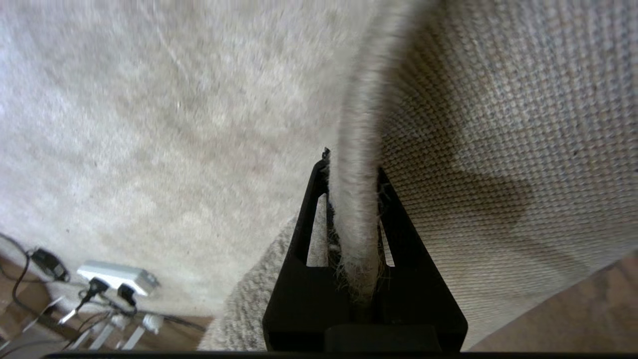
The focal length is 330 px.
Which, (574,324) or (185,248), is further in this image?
(185,248)

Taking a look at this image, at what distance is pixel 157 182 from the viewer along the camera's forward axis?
409 mm

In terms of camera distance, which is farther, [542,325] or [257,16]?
[542,325]

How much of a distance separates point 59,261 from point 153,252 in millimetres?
440

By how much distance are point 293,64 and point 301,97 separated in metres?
0.028

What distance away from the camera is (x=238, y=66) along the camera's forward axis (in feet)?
0.819

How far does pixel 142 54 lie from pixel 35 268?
0.970 metres

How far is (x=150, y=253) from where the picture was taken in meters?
0.585

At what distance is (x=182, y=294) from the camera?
68.6 centimetres

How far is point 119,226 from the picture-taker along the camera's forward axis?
0.544m

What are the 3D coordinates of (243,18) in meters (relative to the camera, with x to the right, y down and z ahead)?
(-0.049, -0.115, 0.220)

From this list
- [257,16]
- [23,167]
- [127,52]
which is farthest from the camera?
[23,167]

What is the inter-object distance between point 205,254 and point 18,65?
32.2cm

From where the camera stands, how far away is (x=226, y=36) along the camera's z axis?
0.234 metres

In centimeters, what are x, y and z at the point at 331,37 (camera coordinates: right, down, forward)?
(1.1, -9.8, 21.3)

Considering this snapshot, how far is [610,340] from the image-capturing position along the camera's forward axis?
1.262 ft

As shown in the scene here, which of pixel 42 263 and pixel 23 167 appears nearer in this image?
pixel 23 167

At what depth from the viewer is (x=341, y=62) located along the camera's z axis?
223mm

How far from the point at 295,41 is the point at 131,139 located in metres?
0.244

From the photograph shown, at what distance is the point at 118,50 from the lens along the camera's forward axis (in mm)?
276

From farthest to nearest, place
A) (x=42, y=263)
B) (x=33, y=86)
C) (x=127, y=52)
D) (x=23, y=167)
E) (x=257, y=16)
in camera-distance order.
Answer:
1. (x=42, y=263)
2. (x=23, y=167)
3. (x=33, y=86)
4. (x=127, y=52)
5. (x=257, y=16)

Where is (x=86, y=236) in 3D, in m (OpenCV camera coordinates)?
(-0.446, 0.100, 0.631)

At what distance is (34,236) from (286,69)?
82.2 cm
